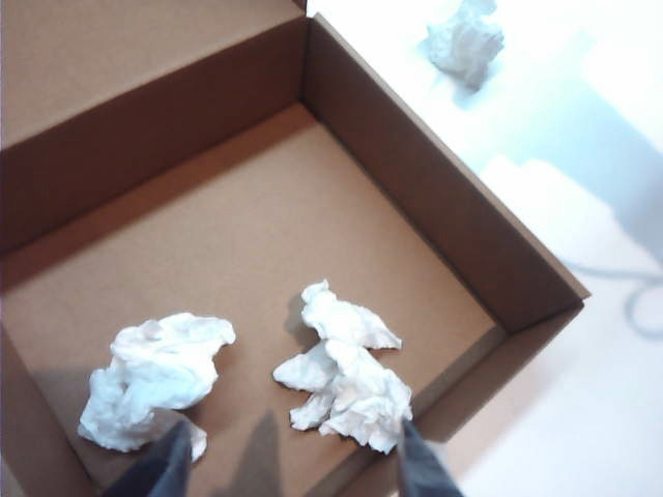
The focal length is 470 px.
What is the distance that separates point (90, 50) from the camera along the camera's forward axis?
0.205 meters

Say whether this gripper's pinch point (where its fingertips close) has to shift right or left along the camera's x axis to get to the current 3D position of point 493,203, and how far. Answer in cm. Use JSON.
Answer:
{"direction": "right", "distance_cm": 7.6}

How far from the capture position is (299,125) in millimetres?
277

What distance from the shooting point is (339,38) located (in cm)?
22.8

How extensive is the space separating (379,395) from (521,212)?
0.150 meters

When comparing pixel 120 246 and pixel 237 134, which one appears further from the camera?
pixel 237 134

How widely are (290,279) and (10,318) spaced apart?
12.7cm

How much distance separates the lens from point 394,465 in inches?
7.17

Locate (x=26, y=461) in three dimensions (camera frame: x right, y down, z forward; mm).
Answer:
(-102, 69, 153)

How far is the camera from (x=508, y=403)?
23.6cm

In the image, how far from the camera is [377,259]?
0.823ft

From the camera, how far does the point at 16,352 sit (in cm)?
20.7

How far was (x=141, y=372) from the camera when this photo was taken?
0.187 m

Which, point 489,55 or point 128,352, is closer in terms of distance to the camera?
point 128,352

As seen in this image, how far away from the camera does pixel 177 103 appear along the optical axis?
0.726 ft

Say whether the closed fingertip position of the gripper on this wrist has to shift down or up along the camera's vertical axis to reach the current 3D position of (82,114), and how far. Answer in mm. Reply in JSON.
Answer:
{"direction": "up", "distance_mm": 93}

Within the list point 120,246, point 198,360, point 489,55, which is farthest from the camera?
point 489,55

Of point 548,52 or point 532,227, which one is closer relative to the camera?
point 532,227

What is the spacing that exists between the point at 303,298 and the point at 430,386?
0.248 feet

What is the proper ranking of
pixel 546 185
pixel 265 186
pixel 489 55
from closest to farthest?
pixel 265 186 → pixel 546 185 → pixel 489 55

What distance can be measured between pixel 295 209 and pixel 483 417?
0.468ft

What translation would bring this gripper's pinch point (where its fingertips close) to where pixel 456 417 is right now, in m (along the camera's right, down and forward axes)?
(0.053, 0.026, 0.084)

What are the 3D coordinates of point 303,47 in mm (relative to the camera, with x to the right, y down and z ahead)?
(-20, -106, 247)

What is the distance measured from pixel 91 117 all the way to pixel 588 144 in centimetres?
28.8

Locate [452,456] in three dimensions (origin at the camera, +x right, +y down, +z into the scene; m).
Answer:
(0.053, 0.097, 0.222)

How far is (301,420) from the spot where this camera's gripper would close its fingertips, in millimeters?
122

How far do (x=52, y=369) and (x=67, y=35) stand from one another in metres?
0.146
